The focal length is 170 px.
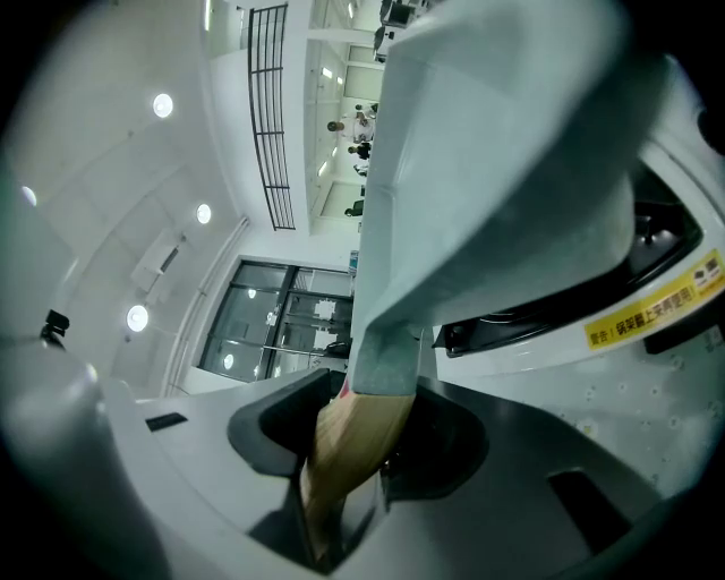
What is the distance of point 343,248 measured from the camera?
5618 mm

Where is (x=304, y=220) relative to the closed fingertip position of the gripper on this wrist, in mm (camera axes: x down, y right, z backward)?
(-2236, -1831, -5068)

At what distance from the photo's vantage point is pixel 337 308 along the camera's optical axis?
4.855m

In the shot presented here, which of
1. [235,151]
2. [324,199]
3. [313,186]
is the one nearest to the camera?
[235,151]

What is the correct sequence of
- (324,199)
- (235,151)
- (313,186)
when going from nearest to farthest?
(235,151) < (313,186) < (324,199)

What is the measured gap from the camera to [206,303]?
3.806 meters

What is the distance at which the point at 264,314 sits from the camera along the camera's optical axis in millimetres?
4483

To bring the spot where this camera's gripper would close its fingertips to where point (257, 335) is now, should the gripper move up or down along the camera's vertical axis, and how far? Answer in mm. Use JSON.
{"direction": "down", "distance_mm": 1259}

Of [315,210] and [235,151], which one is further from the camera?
[315,210]

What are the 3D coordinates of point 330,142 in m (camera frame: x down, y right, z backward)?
(-5.525, -1.165, -5.277)

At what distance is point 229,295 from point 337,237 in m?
4.005

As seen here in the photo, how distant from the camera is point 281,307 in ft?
14.885

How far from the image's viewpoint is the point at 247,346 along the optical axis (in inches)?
156.12

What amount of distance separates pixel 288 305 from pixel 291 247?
6.353 feet

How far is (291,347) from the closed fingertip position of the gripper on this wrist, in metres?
4.653

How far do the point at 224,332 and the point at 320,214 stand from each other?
524.1 cm

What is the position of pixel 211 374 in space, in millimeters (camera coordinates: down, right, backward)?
(2090, -3602, -3062)

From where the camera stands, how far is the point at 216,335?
12.711 feet

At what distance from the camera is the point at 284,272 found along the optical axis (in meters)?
5.250

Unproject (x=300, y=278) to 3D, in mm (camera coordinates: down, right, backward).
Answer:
(-303, -1901, -5221)

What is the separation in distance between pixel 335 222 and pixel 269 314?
3.993 m

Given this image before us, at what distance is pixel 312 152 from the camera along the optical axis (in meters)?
3.886

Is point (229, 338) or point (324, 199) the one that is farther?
point (324, 199)

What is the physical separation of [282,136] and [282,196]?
1.753 m

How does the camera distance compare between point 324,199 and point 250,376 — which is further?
point 324,199

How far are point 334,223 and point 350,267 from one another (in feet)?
9.046
